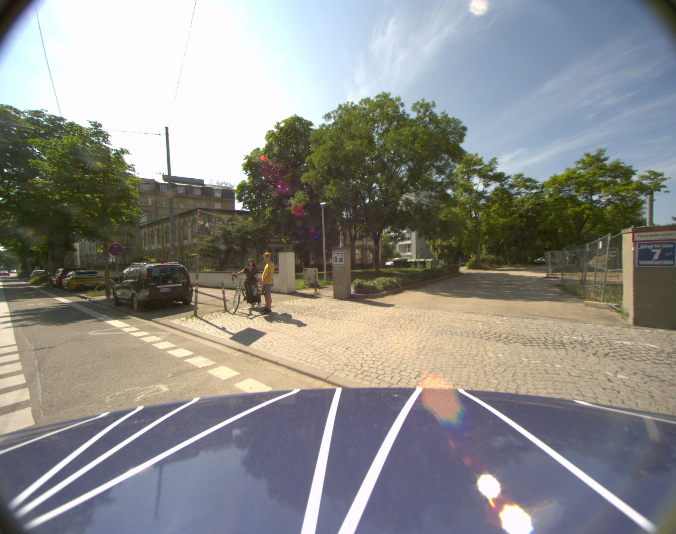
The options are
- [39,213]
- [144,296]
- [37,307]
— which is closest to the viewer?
[144,296]

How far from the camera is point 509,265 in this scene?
1369 inches

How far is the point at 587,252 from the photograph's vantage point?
9220 mm

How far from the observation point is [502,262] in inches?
1481

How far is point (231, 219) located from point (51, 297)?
17040 millimetres

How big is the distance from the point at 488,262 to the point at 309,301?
32789 millimetres

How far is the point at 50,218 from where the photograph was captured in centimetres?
2243

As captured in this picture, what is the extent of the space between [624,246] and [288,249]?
2786cm

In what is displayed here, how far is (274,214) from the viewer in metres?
22.0

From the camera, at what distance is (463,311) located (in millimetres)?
7050

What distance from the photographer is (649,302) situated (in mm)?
4609

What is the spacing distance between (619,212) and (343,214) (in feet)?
93.2

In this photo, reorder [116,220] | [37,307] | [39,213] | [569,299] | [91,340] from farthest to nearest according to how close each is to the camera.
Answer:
[39,213] → [116,220] → [37,307] → [569,299] → [91,340]

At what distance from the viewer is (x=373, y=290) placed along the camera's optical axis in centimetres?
924

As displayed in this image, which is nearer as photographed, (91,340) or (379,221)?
(91,340)

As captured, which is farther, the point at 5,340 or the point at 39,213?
the point at 39,213

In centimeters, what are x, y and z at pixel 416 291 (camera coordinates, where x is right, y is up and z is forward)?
(372, -103, 1147)

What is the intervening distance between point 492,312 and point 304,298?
674 cm

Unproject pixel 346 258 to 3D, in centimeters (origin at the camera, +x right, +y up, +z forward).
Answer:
(25, 42, 884)

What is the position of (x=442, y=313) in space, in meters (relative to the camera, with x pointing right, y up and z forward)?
(3.03, -1.28, 7.01)

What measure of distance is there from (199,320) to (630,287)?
1046cm

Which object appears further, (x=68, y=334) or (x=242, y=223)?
(x=242, y=223)

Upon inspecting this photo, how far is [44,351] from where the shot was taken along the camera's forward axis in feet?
15.7
